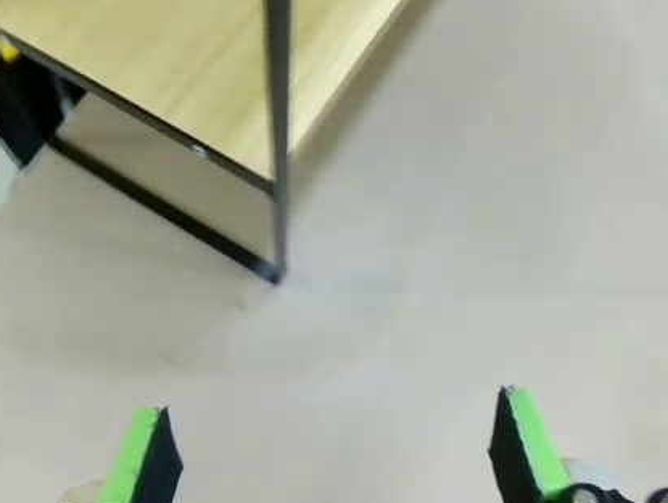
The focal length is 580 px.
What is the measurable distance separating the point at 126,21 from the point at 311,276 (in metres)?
0.208

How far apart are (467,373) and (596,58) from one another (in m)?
0.310

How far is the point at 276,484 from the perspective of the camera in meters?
0.352

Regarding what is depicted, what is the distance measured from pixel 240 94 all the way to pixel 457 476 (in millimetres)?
278

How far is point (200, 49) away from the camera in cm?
25.0

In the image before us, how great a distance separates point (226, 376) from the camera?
369 millimetres

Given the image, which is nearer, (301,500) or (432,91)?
(301,500)

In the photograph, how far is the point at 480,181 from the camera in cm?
42.8

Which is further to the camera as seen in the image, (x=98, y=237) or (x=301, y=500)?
(x=98, y=237)

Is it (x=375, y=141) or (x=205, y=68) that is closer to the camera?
(x=205, y=68)

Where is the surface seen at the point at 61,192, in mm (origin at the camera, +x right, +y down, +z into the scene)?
(-197, -42, 391)

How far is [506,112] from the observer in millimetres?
448

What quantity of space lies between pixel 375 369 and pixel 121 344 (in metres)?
0.170

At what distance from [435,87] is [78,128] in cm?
28.0

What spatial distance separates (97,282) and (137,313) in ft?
0.120

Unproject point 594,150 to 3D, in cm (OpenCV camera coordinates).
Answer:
(21.8, -8.2, 44.9)

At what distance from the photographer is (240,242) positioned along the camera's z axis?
395 mm

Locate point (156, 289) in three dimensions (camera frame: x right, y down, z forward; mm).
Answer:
(-119, 26, 379)

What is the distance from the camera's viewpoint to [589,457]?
0.376 m

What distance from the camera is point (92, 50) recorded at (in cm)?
24.5

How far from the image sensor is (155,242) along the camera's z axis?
0.389m

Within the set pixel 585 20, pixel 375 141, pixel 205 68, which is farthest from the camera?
pixel 585 20

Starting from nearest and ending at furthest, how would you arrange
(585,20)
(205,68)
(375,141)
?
(205,68) < (375,141) < (585,20)
